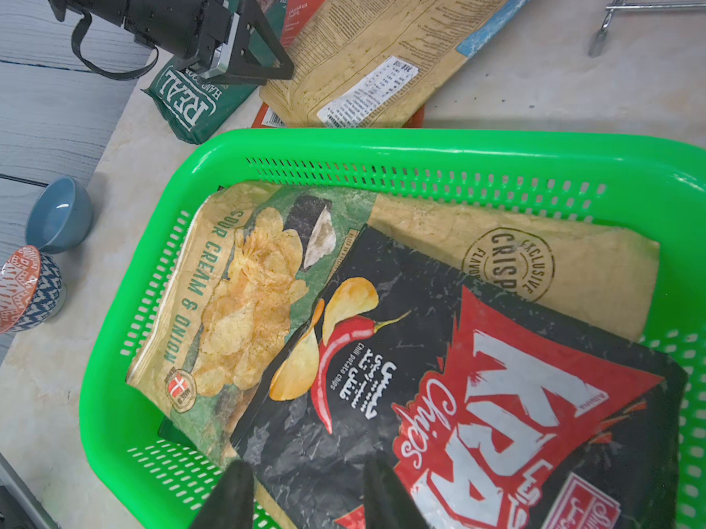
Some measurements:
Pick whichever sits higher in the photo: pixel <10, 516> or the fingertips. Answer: In the photo, the fingertips appear higher than pixel <10, 516>.
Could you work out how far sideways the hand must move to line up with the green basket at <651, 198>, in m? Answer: 0.155 metres right, more or less.
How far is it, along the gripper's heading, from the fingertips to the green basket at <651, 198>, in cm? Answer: Roughly 9.3 centimetres.
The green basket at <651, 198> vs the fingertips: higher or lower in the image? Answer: In the image, the green basket at <651, 198> appears higher than the fingertips.
